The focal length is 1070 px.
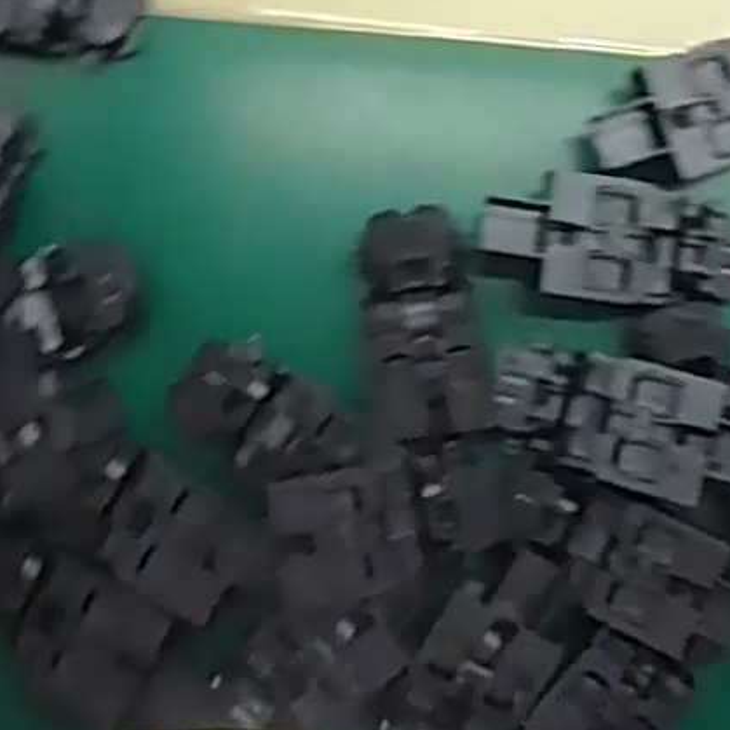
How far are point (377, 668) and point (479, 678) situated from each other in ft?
0.12

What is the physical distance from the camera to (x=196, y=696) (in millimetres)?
400

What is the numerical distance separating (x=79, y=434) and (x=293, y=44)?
0.17m

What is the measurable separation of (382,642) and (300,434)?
0.08m

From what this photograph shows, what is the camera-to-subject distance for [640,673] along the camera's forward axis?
0.40m

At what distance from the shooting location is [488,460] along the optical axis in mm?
391

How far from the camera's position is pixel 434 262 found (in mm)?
383

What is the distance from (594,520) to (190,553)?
0.14 m

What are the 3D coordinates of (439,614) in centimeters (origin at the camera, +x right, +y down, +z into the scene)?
(2.6, 8.6, 38.3)

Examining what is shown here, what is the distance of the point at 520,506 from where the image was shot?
0.39 metres

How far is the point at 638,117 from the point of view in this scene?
0.38m

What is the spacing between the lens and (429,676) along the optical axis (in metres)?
0.39

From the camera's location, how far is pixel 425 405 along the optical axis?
1.273ft

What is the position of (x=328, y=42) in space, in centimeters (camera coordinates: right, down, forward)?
(-1.4, -12.4, 40.3)

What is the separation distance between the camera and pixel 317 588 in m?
0.38

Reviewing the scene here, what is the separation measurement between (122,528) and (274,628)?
0.211 ft

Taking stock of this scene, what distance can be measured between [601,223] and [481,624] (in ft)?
0.48

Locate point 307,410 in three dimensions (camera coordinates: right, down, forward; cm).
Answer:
(-2.0, 1.5, 38.4)
